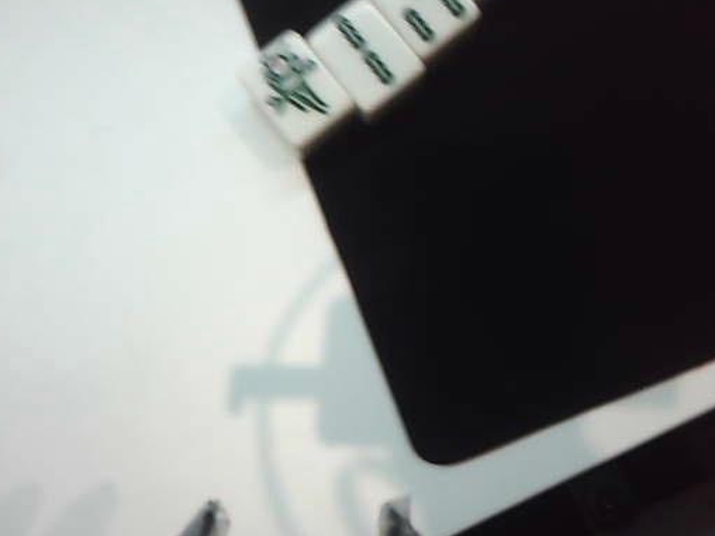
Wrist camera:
1. Let me know the depth of the point at [359, 529]. In cm, please. Answer in a sentence.
It's 28.3 centimeters away.
2. What depth would a depth sensor at the camera report for the point at [570, 189], in cm? Tell me briefly.
Looks like 29.1 centimeters.
3. Does the point at [394, 56] sit beyond the 20 centimeters mark from the camera?
Yes
